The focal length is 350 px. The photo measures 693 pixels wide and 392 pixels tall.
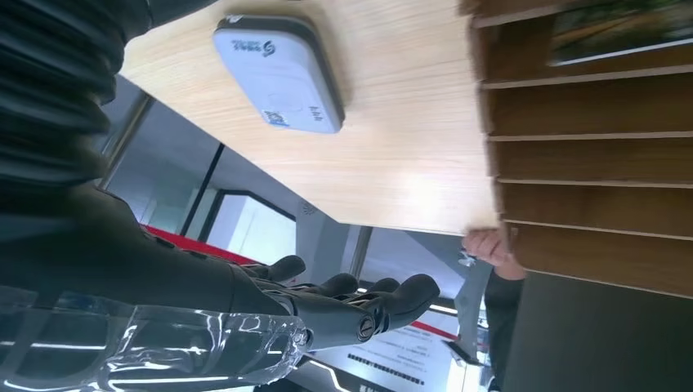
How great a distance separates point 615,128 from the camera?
0.13 meters

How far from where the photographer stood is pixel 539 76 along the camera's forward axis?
131 mm

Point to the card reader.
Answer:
(277, 72)

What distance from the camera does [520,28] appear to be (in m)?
0.15

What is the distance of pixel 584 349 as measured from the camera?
0.22m
